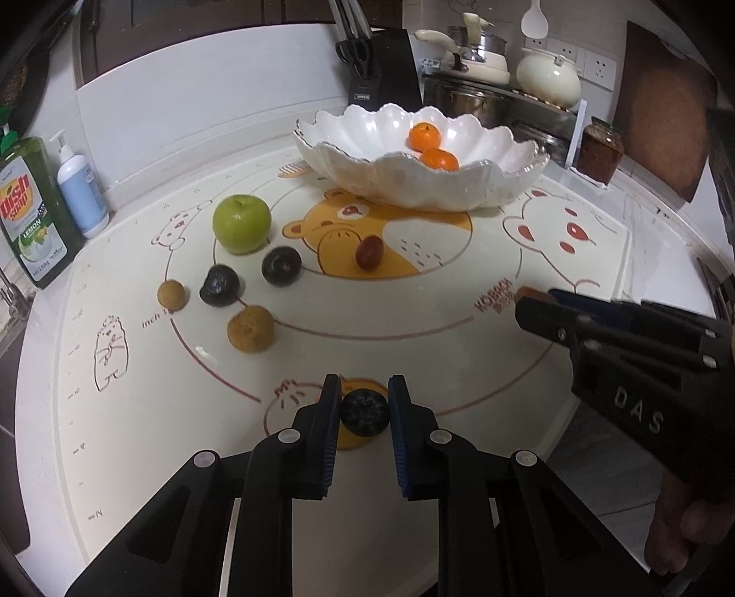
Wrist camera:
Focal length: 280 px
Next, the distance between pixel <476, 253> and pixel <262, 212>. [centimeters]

17.4 cm

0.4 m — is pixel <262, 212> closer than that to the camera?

Yes

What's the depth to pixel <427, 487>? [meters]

0.062 m

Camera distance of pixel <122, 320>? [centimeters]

17.1 cm

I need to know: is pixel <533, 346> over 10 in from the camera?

No

